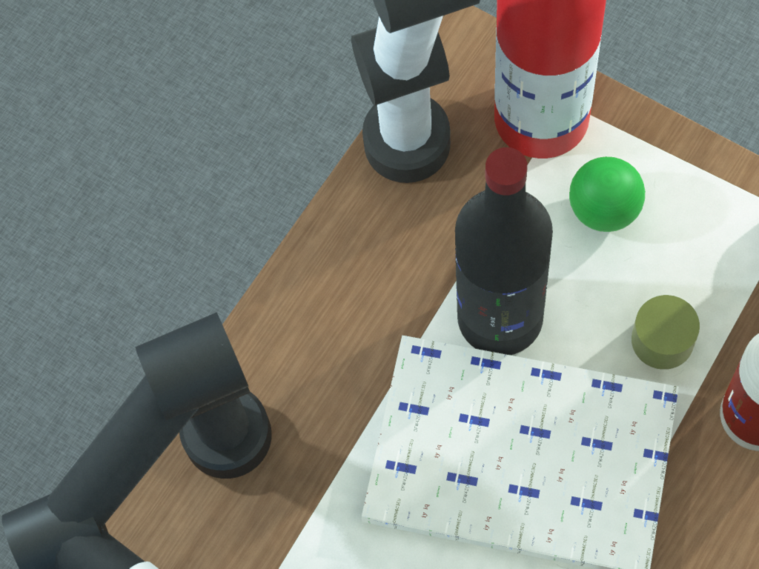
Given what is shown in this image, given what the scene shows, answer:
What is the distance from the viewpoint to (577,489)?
54.02 inches

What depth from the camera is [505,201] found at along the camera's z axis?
119.3cm

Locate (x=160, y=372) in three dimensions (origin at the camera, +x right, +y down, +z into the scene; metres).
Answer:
(-0.152, 0.061, 1.141)

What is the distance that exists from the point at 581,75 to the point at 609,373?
0.845 ft

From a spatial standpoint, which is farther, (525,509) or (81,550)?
(525,509)

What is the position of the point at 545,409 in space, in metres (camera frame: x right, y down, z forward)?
(0.141, 0.106, 1.399)

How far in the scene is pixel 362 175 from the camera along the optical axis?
150.9cm

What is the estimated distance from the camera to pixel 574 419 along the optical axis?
4.575ft

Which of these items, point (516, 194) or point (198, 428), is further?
point (198, 428)

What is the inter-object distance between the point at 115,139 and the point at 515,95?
3.191 feet

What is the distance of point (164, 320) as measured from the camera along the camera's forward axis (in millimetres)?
2156

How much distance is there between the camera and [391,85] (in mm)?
1346

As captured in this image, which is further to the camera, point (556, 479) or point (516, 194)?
point (556, 479)

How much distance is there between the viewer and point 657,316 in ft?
4.599

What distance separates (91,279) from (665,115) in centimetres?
94.1

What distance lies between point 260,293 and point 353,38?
10.00 inches

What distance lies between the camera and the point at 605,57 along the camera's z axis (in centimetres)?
226.6
